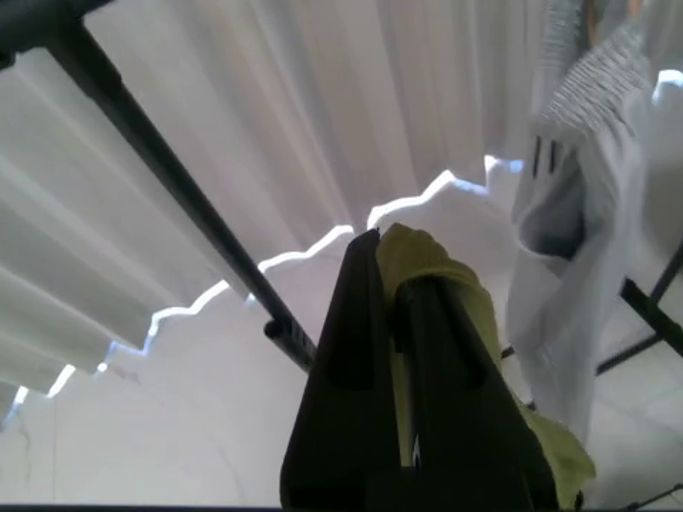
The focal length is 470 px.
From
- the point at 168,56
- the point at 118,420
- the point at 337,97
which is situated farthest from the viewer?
the point at 118,420

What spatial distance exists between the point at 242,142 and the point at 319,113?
0.207 metres

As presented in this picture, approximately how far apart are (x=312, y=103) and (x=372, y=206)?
1.544 ft

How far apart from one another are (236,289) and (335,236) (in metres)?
0.363

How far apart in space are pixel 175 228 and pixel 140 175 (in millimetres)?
199

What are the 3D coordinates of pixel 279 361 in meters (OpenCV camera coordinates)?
(-0.178, 0.311, 1.358)

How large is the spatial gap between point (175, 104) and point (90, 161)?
0.230 meters

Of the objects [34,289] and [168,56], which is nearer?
[168,56]

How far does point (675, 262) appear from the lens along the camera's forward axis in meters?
0.948

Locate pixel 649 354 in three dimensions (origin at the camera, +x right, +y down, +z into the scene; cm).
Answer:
(74.3, 23.9, 109.7)

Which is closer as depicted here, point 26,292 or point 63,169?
point 63,169

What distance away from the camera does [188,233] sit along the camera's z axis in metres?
1.277

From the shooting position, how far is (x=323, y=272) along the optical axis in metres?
1.495

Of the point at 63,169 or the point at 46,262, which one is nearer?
the point at 63,169

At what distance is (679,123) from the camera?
1.443 metres

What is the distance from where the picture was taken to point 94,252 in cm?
123.4

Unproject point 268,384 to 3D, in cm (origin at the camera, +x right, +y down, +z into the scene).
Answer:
(-20.8, 37.1, 133.5)

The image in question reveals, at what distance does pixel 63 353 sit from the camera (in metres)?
1.412

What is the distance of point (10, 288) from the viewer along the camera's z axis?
1.178m

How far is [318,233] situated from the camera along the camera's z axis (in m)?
1.512

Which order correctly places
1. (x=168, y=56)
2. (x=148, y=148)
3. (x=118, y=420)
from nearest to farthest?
(x=148, y=148) < (x=168, y=56) < (x=118, y=420)

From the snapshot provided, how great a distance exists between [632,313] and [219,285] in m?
1.197

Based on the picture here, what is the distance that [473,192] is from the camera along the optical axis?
1.509 metres
